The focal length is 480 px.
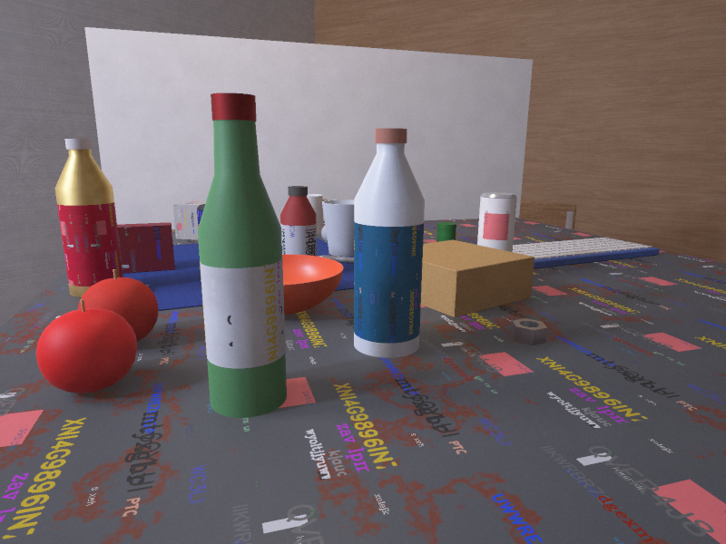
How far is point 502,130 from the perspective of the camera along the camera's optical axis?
1418 millimetres

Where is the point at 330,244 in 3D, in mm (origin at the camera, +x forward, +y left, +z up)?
(917, 61, 52)

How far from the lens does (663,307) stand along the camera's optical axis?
0.63 meters

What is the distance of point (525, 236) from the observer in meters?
1.16

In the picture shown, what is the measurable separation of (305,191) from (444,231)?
1.338 ft

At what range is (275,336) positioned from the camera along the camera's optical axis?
0.36m

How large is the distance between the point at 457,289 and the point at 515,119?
102.1cm

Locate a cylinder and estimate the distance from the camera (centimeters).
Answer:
(446,231), 104.3 centimeters

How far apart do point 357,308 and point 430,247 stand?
26.7cm

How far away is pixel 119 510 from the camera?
0.27 metres

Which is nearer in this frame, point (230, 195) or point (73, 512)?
point (73, 512)

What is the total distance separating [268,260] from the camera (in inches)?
13.57

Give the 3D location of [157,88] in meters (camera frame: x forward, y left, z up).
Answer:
(1.136, 0.481, 0.430)

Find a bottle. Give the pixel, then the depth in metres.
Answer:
(87, 219), 0.626 metres

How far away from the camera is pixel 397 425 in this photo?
35.4cm

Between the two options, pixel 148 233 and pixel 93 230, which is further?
pixel 148 233

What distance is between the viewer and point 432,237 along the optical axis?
44.81 inches

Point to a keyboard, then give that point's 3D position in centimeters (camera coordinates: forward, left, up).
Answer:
(583, 251), at (90.0, -40.8, 3.8)

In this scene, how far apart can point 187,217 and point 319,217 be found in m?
0.30

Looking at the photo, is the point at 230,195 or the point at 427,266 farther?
the point at 427,266
